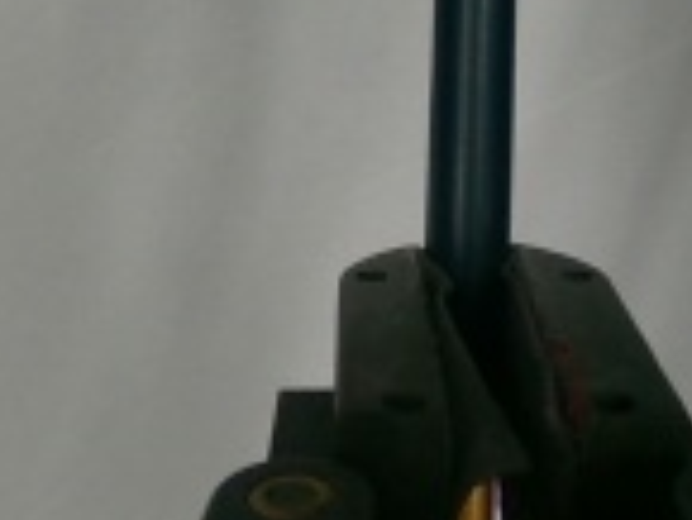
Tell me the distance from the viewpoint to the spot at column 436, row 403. 3.2 in
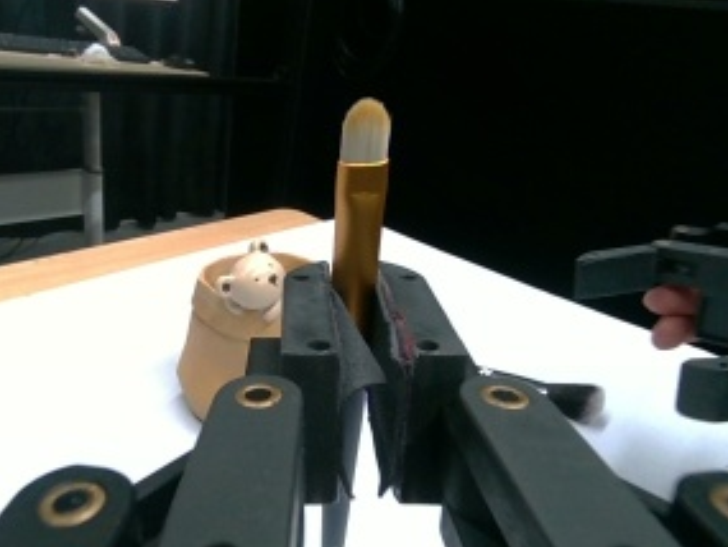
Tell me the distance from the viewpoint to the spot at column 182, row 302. 16.0 in
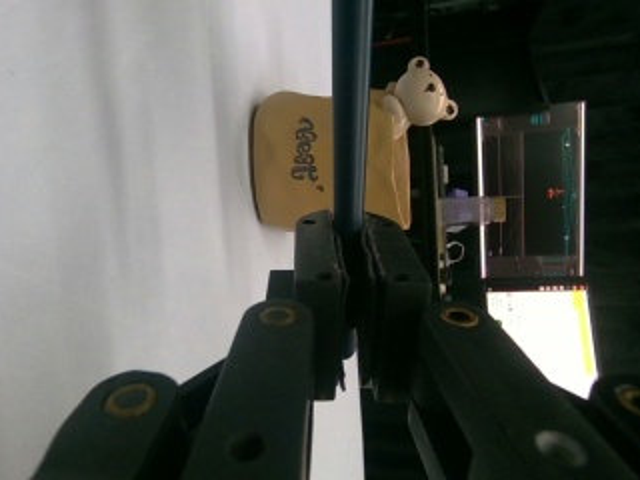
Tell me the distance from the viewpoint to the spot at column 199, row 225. 7.2 in
